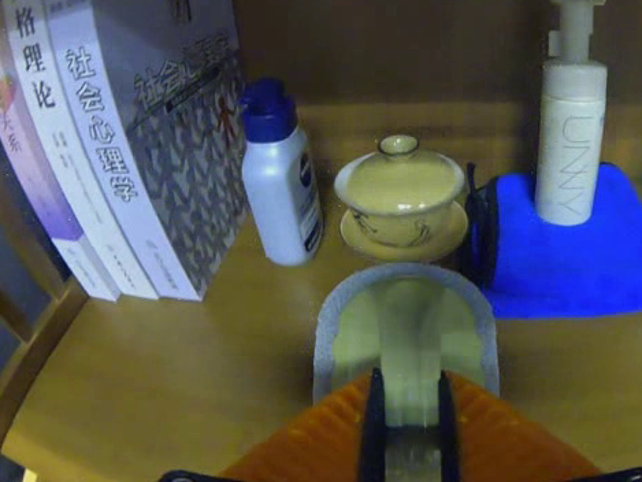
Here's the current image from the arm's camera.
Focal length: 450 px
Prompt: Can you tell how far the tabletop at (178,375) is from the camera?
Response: 248 millimetres

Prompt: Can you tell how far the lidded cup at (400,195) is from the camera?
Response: 257 millimetres

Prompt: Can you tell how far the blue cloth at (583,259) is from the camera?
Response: 245 millimetres

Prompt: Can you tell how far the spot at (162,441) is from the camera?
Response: 212 millimetres

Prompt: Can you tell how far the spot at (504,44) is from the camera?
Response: 280 millimetres

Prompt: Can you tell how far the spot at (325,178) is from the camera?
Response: 391 millimetres

